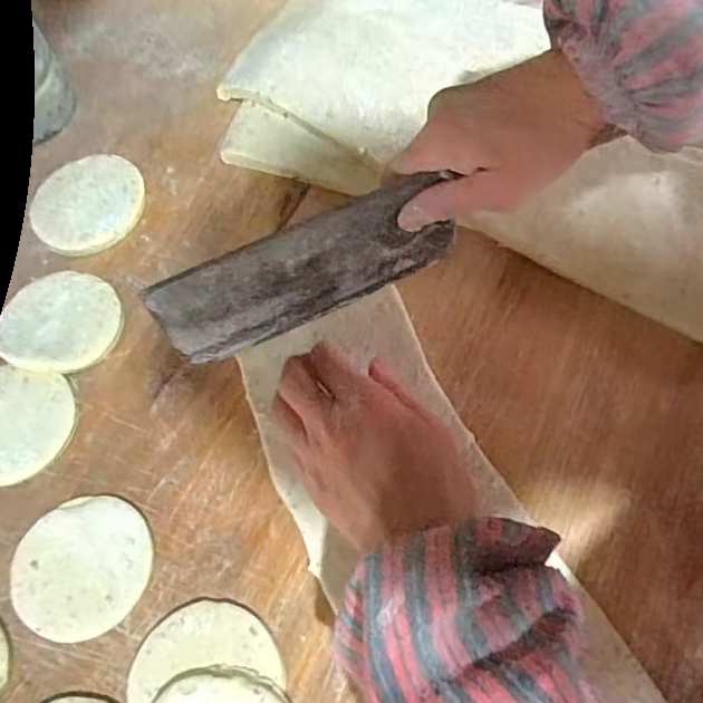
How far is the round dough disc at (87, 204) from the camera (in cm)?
44.6
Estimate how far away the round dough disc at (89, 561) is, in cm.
35.5
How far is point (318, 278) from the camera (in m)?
0.349
